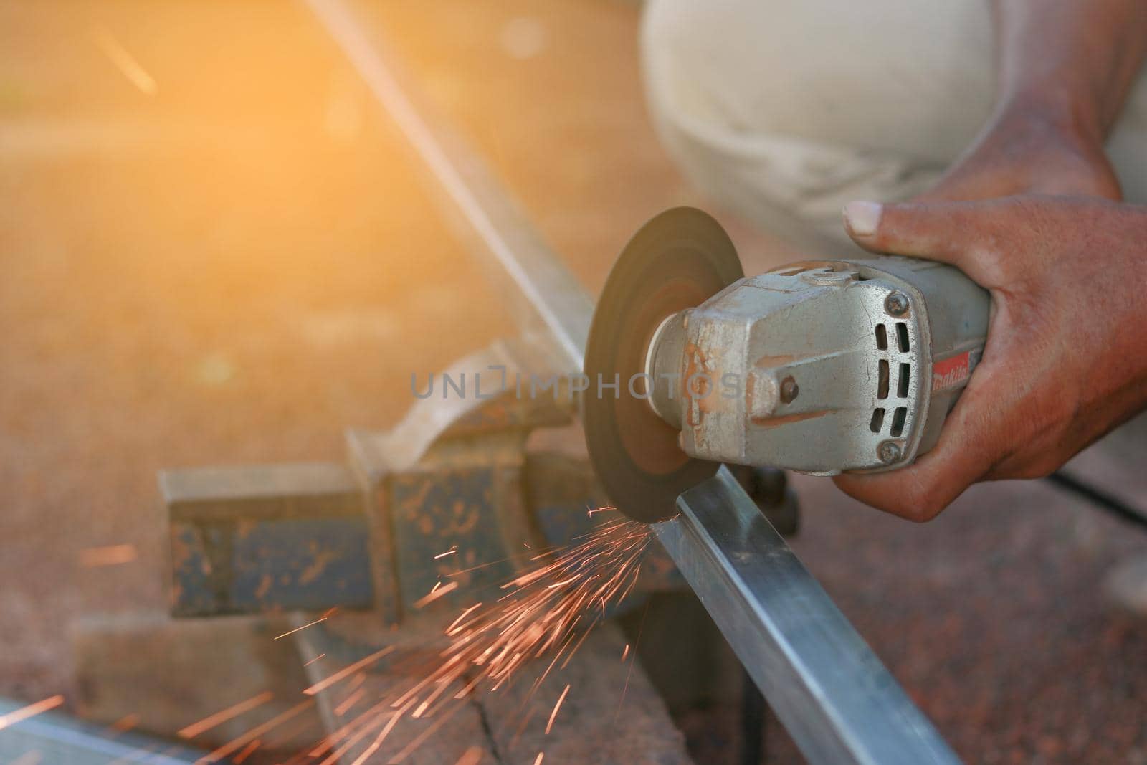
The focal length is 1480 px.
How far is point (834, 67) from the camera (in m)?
0.698
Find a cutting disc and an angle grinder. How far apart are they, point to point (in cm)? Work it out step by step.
Cutting disc: pixel (623, 343), depth: about 49.7 cm
Angle grinder: pixel (768, 363), depth: about 45.5 cm
Offset in the image plane: about 4.3 cm
Depth offset = 49.7 - 45.5 = 4.2 cm
Total distance = sqrt(offset in the image plane^2 + depth offset^2) = sqrt(4.3^2 + 4.2^2) = 6.0 cm
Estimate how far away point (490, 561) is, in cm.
56.9
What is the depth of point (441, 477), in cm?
56.7
